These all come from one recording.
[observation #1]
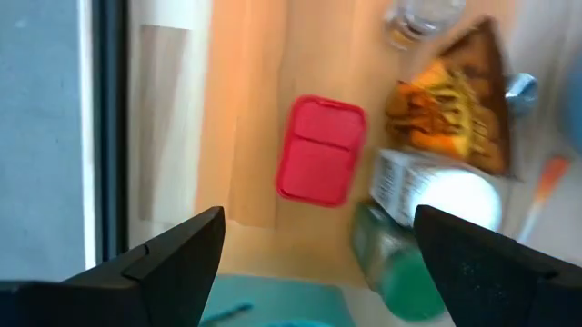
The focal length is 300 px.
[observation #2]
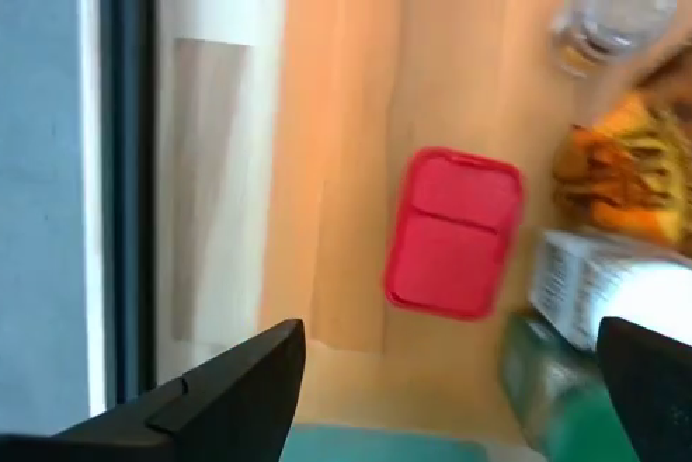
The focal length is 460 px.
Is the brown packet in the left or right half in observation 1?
right
